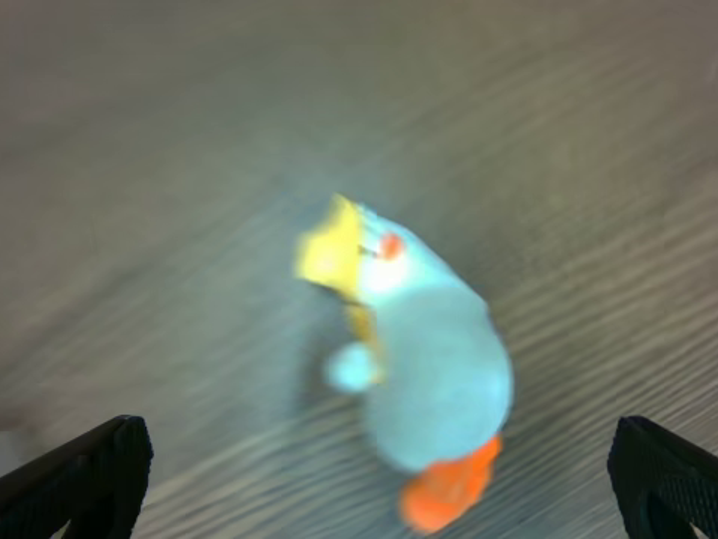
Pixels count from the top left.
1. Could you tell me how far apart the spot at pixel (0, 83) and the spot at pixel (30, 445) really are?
21.0 cm
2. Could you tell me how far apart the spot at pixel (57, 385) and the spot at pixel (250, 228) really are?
13.9 cm
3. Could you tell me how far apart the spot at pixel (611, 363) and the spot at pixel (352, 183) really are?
17.8 cm
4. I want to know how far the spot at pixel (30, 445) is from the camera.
27.2 cm
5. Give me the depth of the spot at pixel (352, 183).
27.9 cm
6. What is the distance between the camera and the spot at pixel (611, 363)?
26.9 cm
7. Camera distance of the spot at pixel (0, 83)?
28.9 cm
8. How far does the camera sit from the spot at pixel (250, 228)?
27.9 cm
